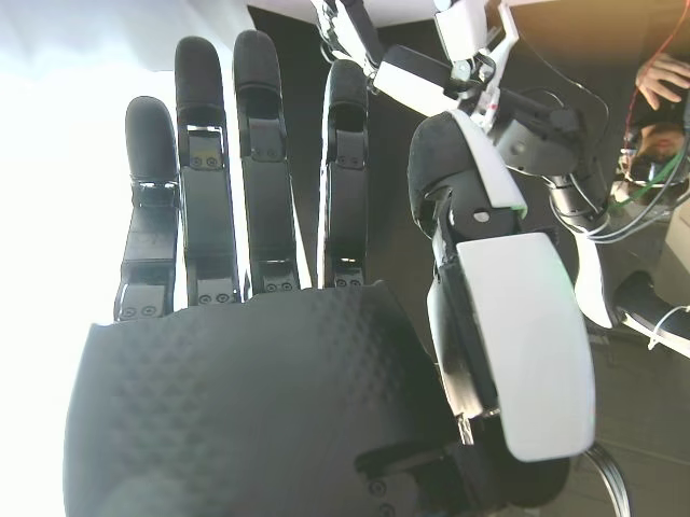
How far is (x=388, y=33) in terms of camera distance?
888mm
